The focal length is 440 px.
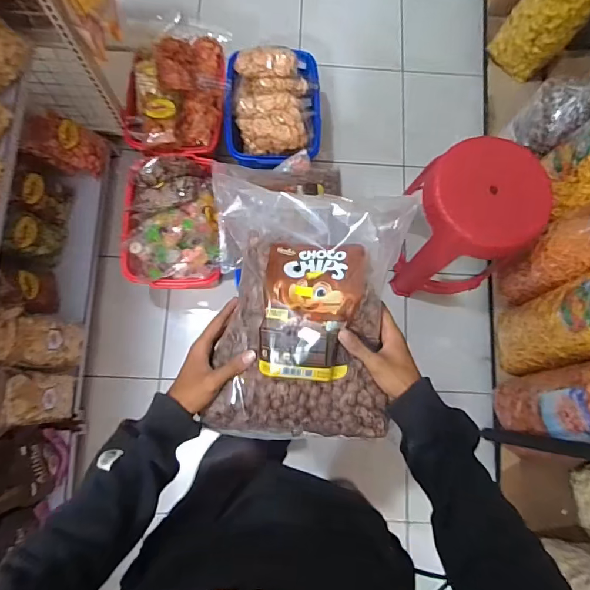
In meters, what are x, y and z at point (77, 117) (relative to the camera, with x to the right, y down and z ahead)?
(-0.701, -0.574, 1.407)

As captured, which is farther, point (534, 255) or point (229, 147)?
point (229, 147)

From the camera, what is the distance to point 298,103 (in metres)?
1.369

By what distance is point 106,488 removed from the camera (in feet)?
1.506

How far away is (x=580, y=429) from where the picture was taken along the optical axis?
1.036m

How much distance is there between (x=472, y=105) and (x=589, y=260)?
84.3 centimetres

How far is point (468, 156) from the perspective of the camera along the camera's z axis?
107.9cm

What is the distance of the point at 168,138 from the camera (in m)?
1.340

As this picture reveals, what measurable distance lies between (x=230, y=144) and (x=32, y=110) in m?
0.561

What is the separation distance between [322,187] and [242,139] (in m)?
0.349

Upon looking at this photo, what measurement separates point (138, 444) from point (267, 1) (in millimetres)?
1959

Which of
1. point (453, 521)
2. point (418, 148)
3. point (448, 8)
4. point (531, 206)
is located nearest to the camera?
point (453, 521)

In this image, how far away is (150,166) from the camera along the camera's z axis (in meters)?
1.288

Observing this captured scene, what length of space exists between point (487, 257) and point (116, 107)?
1212 mm

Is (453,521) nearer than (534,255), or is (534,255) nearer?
(453,521)

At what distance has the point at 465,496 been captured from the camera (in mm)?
462

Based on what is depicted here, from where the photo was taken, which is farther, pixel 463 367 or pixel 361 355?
pixel 463 367

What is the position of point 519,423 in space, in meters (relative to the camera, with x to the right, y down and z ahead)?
(0.653, 0.373, 1.266)

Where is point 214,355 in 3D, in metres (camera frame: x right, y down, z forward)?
(-0.104, 0.078, 0.562)

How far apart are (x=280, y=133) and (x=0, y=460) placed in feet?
3.809

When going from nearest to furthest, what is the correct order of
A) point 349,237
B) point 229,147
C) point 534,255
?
point 349,237
point 534,255
point 229,147

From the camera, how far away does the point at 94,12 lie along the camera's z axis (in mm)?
1013

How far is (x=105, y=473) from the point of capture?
18.35 inches
